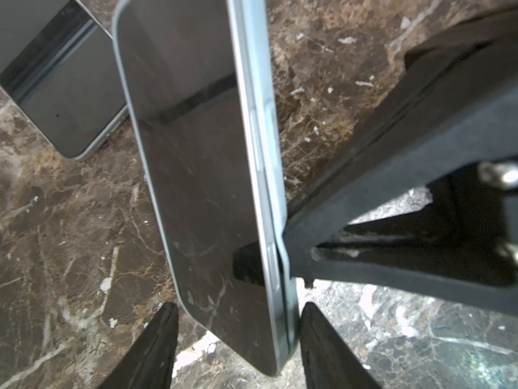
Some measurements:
What translation, sideways and vertical only, points the jaws at the phone at (28, 32), in inches? Roughly is fine. Just the number. Positive means right and up.
=> [-5, 4]
Let me know the depth of the phone at (28, 32). (Unit: inches) Roughly is fine. Just the number.
=> 5
